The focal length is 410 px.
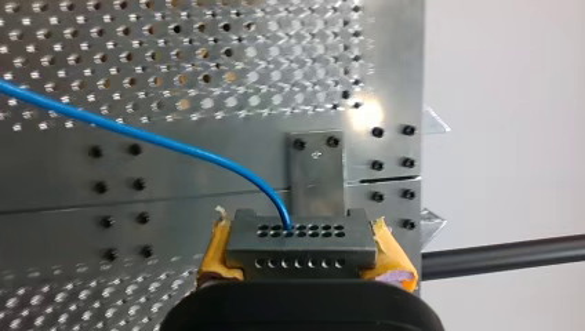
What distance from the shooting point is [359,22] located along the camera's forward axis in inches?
13.97

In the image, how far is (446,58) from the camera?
1.330ft

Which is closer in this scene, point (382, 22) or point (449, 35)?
point (382, 22)

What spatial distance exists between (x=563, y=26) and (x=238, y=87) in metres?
0.33

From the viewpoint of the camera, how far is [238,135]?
36.0 centimetres

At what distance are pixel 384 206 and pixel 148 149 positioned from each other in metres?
0.22

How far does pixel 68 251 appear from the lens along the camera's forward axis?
360 millimetres

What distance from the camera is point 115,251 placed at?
1.197 ft

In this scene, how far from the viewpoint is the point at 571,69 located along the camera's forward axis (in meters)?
0.42

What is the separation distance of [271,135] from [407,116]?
12.5 centimetres

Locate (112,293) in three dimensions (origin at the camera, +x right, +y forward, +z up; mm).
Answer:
(-163, 373, -104)

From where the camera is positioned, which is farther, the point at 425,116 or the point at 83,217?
the point at 425,116

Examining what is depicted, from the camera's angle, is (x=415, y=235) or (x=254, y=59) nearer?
(x=254, y=59)

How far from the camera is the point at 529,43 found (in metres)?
0.41

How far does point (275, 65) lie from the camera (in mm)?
353

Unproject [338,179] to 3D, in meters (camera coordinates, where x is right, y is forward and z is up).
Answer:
(0.040, 0.374, -0.003)

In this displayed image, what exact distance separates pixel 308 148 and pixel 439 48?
16.5 cm
